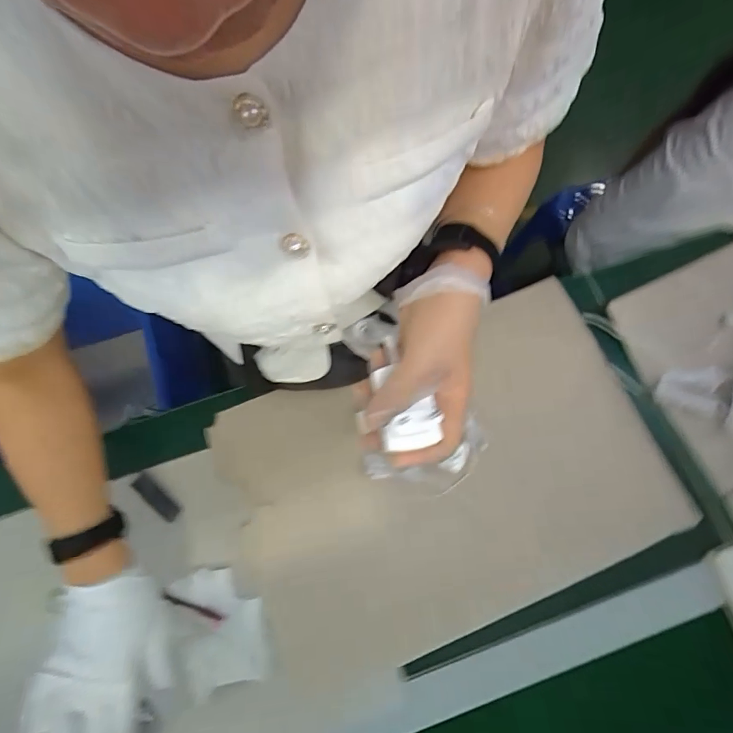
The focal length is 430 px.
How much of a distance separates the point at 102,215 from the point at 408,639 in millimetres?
601

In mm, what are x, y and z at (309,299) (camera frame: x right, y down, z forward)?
(-39, -45, 294)

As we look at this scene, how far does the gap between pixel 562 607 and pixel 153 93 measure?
0.633m

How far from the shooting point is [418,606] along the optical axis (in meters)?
0.596

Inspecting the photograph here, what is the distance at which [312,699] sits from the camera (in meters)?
0.544

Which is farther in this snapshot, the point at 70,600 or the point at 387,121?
the point at 70,600

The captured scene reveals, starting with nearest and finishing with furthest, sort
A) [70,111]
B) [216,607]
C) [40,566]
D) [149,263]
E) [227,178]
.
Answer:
[70,111] → [227,178] → [149,263] → [216,607] → [40,566]

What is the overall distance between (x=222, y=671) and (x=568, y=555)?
42.4cm

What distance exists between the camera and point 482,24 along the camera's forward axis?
0.218 meters

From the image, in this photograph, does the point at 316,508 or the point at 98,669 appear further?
the point at 316,508

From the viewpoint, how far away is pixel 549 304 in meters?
0.625

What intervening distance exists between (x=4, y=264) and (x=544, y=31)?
0.328m

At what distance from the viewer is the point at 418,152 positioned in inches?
9.72

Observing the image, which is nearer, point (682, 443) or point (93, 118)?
point (93, 118)

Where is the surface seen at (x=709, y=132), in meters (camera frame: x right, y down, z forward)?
(0.497, -0.340, 0.624)

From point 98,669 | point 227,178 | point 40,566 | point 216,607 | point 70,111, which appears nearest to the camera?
point 70,111

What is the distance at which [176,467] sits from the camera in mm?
565

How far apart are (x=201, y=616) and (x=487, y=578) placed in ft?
1.179

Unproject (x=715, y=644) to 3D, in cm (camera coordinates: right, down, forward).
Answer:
(45.3, 36.1, 55.8)

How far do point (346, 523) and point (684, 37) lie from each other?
1.387 meters

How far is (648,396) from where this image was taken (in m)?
0.573

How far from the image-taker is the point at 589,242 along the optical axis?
82.6 centimetres

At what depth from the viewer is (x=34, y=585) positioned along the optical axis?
55.3 cm
